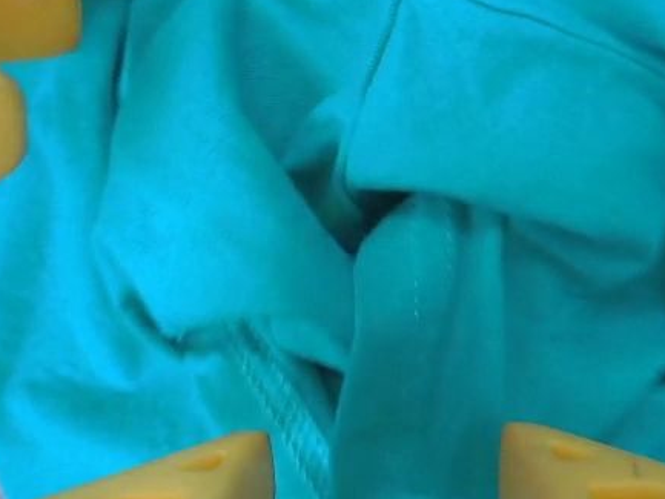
Please tell me the depth of pixel x=582, y=275 as seen from the camera. Answer in a sentence.
Its depth is about 102mm.
Need to know the nearer one: pixel x=51, y=367 or pixel x=321, y=112. Answer in a sentence.
Pixel x=321, y=112 is closest.
How far is pixel x=581, y=485 from where the picture was taken? Tell me briefly.
About 69mm from the camera.
What depth does the camera see pixel x=378, y=129 at? Tell me briefly.
Depth: 98mm.
How far apart are pixel x=185, y=478 and pixel x=51, y=367 in real space, point to point? Tell me briefly.
150mm or so.
Looking at this photo, what's the depth of pixel x=185, y=478? Tell me briefly.
77mm, roughly.
From this vantage point, how far off is pixel x=470, y=409? Answer in a sentence.
It's 104mm away.
